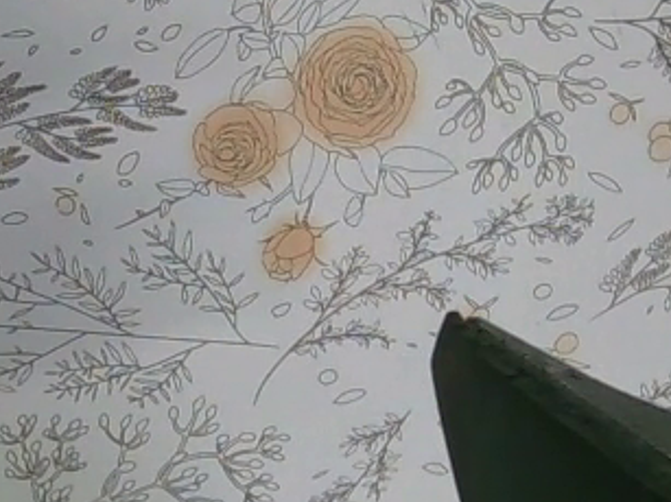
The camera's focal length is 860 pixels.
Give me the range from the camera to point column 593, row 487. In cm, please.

9.3 centimetres.

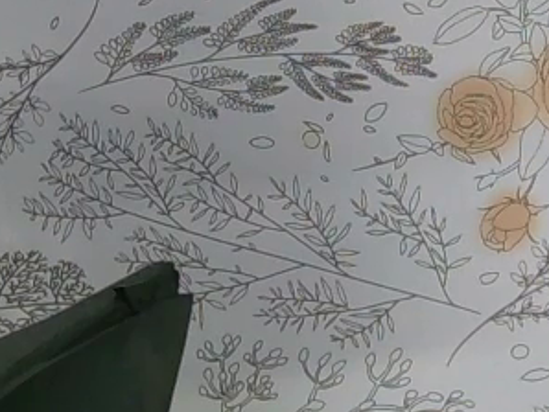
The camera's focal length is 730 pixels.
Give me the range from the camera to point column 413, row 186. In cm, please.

24.4 centimetres.

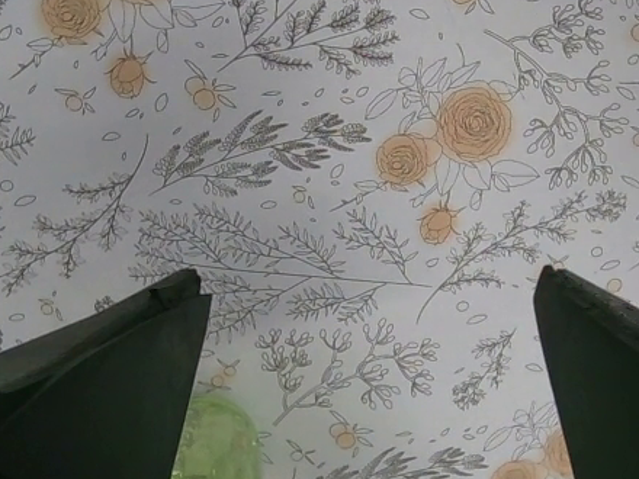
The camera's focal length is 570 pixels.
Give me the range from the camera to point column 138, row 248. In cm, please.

30.6 centimetres.

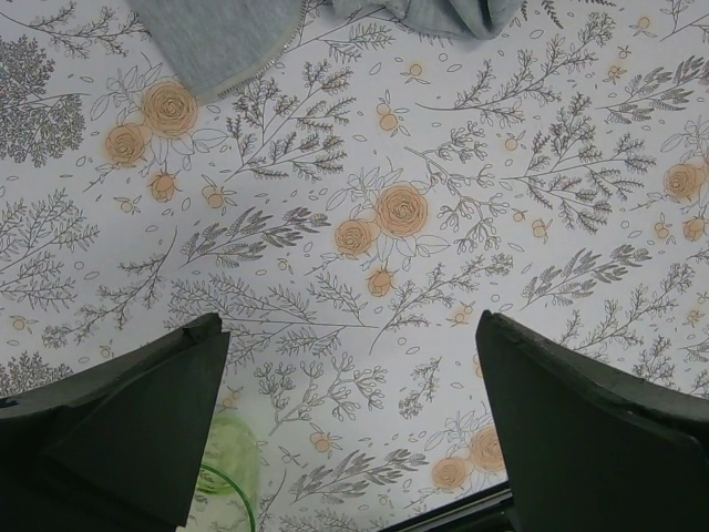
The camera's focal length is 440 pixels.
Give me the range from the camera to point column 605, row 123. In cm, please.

32.8 centimetres.

